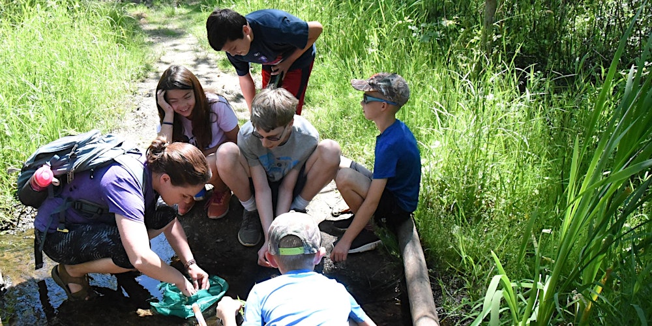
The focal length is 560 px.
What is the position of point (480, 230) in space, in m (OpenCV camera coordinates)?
(0.87, 0.38, 3.16)

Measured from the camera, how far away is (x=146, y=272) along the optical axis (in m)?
2.65

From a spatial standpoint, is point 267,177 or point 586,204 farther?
point 267,177

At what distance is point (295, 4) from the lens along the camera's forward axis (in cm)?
645

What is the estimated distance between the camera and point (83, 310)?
2.90 m

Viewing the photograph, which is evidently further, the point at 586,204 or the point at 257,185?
the point at 257,185

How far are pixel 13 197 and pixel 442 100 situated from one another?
9.98ft

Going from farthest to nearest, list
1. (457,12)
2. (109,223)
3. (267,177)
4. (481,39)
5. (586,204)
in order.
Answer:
(457,12) → (481,39) → (267,177) → (109,223) → (586,204)

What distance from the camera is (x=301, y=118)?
3.35 metres

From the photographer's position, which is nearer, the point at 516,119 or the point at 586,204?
the point at 586,204

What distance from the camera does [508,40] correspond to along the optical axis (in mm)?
4672

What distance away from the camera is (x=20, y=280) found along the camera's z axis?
10.3 feet

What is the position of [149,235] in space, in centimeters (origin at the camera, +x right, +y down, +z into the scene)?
(-94, 38, 298)

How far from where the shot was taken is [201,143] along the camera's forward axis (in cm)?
355

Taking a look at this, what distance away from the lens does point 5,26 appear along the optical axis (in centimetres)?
545

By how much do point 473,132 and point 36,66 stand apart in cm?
362

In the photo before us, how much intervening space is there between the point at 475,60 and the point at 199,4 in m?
6.08

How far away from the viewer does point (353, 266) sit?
127 inches

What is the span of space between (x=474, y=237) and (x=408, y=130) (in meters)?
0.69

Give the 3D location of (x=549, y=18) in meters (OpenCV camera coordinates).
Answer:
(1.98, -1.28, 4.98)

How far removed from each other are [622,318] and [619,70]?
2.94m

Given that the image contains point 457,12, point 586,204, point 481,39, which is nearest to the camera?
point 586,204

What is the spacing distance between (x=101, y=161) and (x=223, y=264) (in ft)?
3.39
